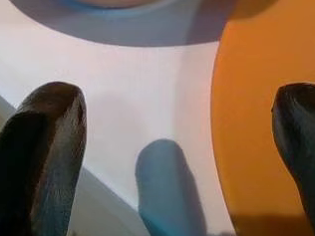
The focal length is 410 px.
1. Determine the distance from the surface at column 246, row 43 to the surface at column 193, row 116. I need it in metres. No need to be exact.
0.04 metres.
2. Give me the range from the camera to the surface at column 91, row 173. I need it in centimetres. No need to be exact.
16 centimetres.
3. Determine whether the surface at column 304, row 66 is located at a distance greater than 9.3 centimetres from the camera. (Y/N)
Y.
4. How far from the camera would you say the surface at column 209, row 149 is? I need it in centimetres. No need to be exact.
16 centimetres.
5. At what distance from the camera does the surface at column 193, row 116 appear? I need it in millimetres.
167 millimetres.
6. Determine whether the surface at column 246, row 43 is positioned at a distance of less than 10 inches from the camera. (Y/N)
Y.
